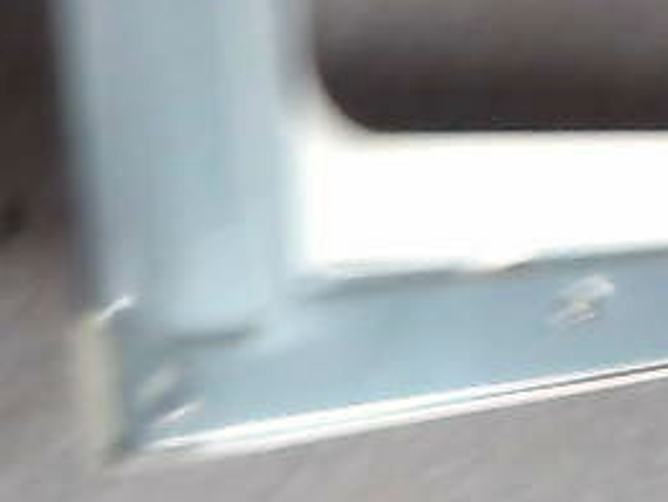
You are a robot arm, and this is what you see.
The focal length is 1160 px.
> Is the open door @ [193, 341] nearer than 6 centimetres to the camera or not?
No.
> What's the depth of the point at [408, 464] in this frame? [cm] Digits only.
22.4
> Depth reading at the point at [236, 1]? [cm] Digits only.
14.7
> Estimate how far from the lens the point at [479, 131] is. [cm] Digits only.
23.1
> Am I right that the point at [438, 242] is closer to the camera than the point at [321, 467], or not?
Yes.
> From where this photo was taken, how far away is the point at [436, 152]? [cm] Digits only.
17.0
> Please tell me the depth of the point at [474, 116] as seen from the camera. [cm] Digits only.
23.0
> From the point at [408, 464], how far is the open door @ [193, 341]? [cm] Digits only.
9.2
